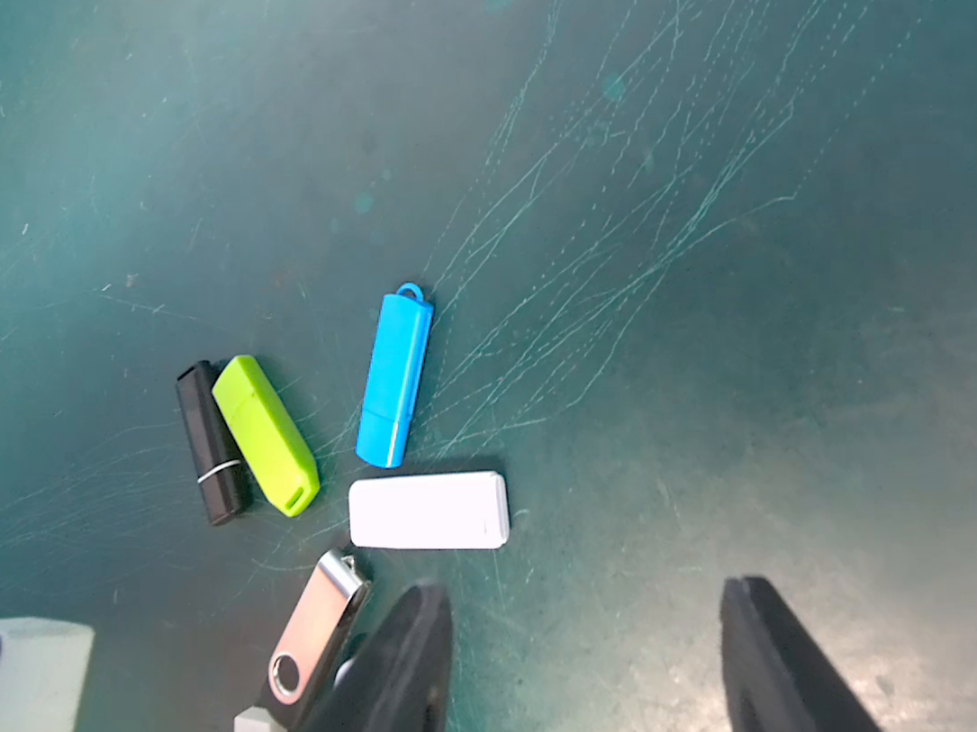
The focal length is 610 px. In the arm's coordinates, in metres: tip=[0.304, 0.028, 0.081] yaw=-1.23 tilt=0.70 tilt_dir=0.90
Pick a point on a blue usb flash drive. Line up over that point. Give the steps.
Blue usb flash drive: pixel (401, 338)
Where the gripper would land: (688, 522)
Error right in the picture ≈ -0.092 m
Error up in the picture ≈ 0.046 m
Picture right, in the arm's axes = (cos(yaw), sin(yaw)) = (cos(-1.23), sin(-1.23)) = (0.334, -0.942)
Picture up, in the arm's axes = (-sin(yaw), cos(yaw)) = (0.942, 0.334)
Move = error right * picture right + error up * picture up = -0.092 * (0.334, -0.942) + 0.046 * (0.942, 0.334) = (0.013, 0.102) m
Goal = tip + move = (0.304, 0.028) + (0.013, 0.102) = (0.317, 0.130) m
Length of the move = sqrt(0.013^2 + 0.102^2) = 0.103 m
Lined up before moving (within 0.02 m)? 0.103 >= 0.02, so no
